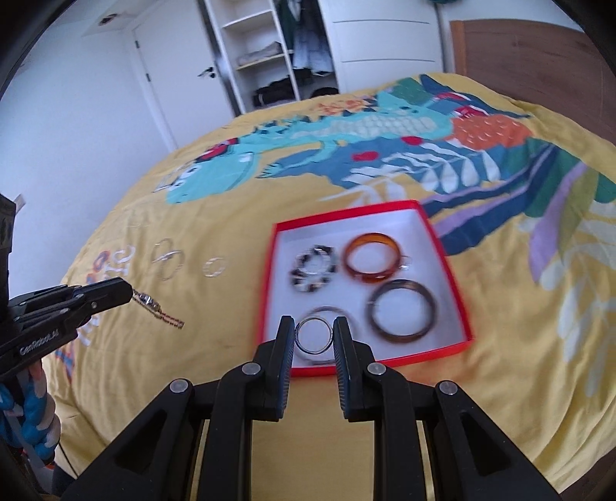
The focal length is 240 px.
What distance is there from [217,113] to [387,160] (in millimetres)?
1949

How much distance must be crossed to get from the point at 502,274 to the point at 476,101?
2.197ft

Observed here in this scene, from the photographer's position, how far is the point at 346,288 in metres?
0.279

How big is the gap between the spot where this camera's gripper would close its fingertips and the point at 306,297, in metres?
0.155

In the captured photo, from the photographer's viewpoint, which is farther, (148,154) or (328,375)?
(148,154)

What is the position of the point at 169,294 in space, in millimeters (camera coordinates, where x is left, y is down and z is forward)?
(237, 52, 340)

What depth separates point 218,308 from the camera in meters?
0.302

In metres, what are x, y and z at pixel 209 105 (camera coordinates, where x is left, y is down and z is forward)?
(0.922, -1.392, 1.623)

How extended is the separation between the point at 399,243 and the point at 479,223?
129 millimetres

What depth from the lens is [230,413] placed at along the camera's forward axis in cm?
5.6

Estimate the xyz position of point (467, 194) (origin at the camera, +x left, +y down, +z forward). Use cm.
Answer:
(-25.7, -11.4, 32.3)

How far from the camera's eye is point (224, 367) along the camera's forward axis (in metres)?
0.241

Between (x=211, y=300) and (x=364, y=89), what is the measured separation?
119.9 centimetres

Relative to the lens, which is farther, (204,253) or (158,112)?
(158,112)

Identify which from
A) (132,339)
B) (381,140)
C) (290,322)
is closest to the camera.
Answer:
(290,322)

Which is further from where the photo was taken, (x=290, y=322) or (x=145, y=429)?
(x=290, y=322)

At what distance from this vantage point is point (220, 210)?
460 millimetres

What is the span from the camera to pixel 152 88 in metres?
1.461

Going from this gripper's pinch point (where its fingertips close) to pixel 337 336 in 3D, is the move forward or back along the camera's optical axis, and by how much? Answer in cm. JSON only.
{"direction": "back", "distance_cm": 2.6}

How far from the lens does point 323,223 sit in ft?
1.082

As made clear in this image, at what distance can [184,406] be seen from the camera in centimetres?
5.6

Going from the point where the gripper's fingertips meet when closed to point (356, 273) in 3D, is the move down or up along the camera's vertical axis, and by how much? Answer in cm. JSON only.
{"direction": "up", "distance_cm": 2.4}

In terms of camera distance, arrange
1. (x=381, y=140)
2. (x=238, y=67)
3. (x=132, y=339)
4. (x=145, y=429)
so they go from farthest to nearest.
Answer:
(x=238, y=67) > (x=381, y=140) > (x=132, y=339) > (x=145, y=429)

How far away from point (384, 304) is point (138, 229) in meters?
0.645

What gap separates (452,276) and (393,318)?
0.078 meters

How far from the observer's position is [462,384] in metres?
0.172

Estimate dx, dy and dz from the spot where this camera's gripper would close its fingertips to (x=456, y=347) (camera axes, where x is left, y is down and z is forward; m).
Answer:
(-0.127, 0.039, 0.046)
